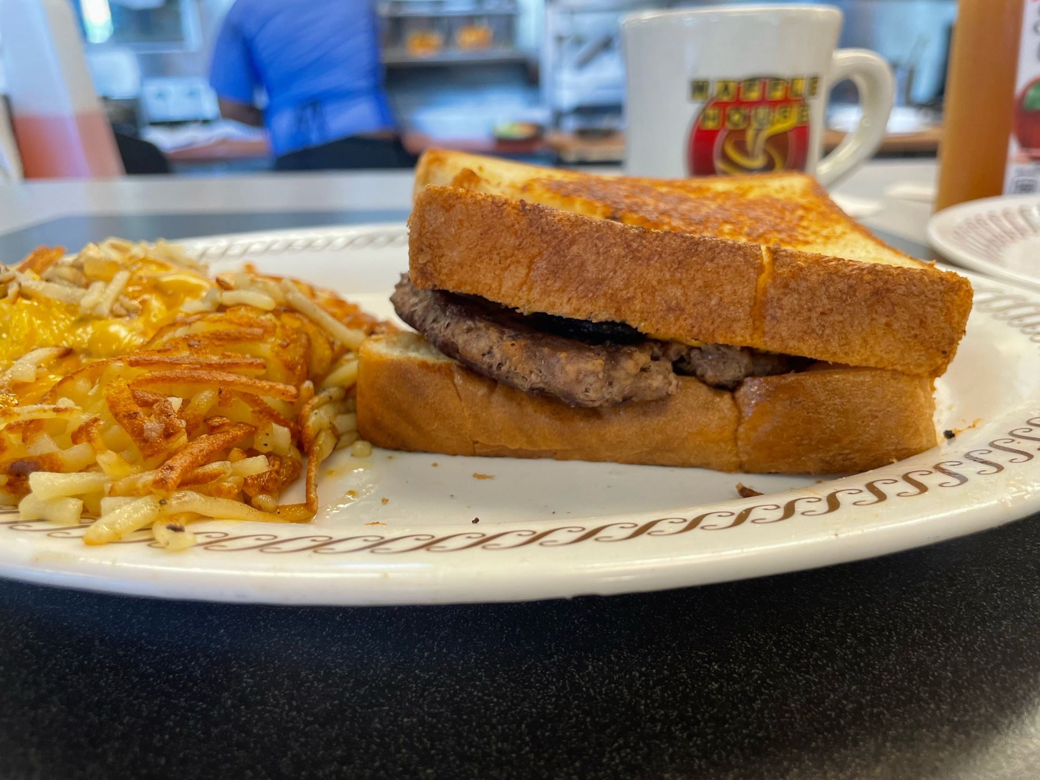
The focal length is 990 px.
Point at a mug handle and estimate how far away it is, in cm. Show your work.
Pixel: (872, 110)
Edge pixels: (832, 183), (872, 52)
Span in pixels = √((872 − 832)² + (183 − 52)²) = 137 px
True span ≈ 5.4 cm
Depth = focal length × true span ÷ span in pixels = 990 × 5.4 ÷ 137 = 39.0 cm
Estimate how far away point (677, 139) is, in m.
0.362
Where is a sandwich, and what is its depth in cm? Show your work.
Pixel: (656, 325)
Edge pixels: (394, 304), (956, 342)
Span in pixels = √((956 − 394)² + (342 − 304)²) = 563 px
True span ≈ 11.8 cm
Depth = focal length × true span ÷ span in pixels = 990 × 11.8 ÷ 563 = 20.7 cm
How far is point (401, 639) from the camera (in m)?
0.166
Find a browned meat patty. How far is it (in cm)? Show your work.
Pixel: (571, 352)
Edge pixels: (399, 315), (805, 365)
Span in pixels = √((805 − 399)² + (365 − 315)²) = 409 px
True span ≈ 8.7 cm
Depth = focal length × true span ÷ span in pixels = 990 × 8.7 ÷ 409 = 21.1 cm
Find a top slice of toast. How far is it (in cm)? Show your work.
Pixel: (684, 270)
Edge pixels: (414, 208), (967, 312)
Span in pixels = √((967 − 414)² + (312 − 208)²) = 563 px
True span ≈ 11.6 cm
Depth = focal length × true span ÷ span in pixels = 990 × 11.6 ÷ 563 = 20.4 cm
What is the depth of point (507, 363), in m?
0.207
